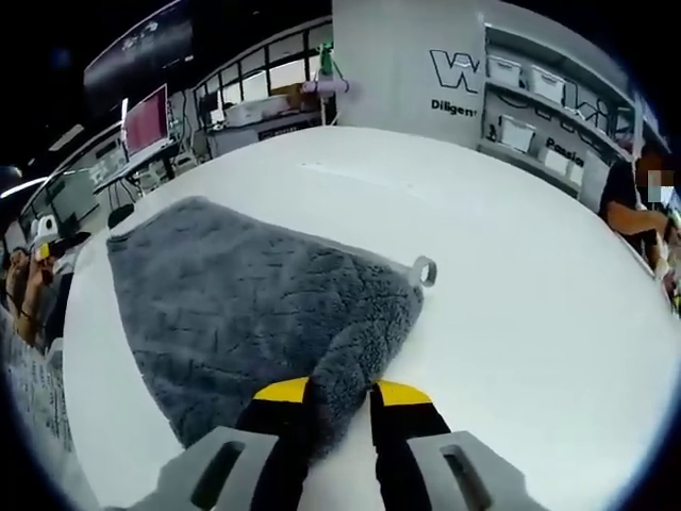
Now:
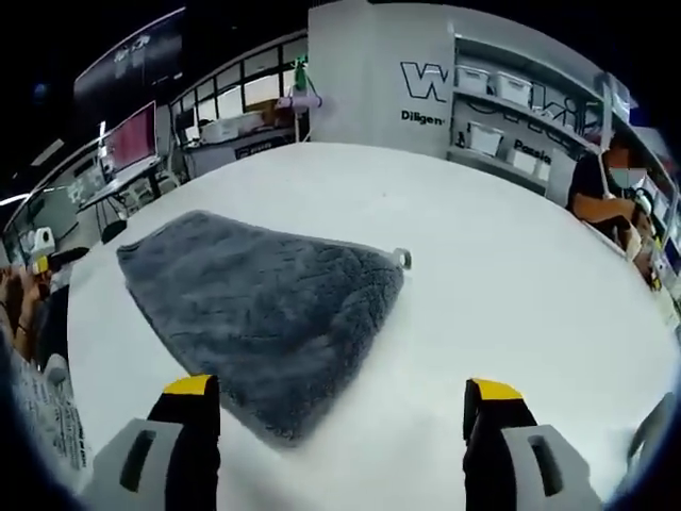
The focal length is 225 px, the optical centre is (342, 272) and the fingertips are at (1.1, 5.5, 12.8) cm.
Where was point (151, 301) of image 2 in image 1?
[123, 305]
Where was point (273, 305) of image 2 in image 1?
[248, 331]
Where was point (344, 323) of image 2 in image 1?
[327, 373]
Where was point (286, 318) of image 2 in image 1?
[261, 355]
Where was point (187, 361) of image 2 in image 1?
[147, 386]
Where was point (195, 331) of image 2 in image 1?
[156, 351]
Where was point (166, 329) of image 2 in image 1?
[132, 342]
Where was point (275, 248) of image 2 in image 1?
[261, 248]
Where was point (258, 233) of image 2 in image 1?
[249, 227]
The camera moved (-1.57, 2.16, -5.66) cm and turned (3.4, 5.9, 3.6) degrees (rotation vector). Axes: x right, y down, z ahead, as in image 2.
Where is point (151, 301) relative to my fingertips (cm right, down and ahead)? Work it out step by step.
In image 1: (123, 305)
Lens distortion: too large to triangulate
Depth: about 17.6 cm
Right of the camera: about -20.6 cm
Down from the camera: about 3.2 cm
Offset = (right, down, depth) - fingertips = (-20.6, 3.2, 17.6) - (1.1, 5.5, 12.8) = (-21.7, -2.3, 4.8) cm
Between the fingers? no
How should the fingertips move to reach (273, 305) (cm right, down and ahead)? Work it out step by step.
In image 1: (248, 331)
Lens distortion: too large to triangulate
Depth: about 18.0 cm
Right of the camera: about -5.7 cm
Down from the camera: about 2.7 cm
Offset = (right, down, depth) - fingertips = (-5.7, 2.7, 18.0) - (1.1, 5.5, 12.8) = (-6.8, -2.8, 5.2) cm
Between the fingers? no
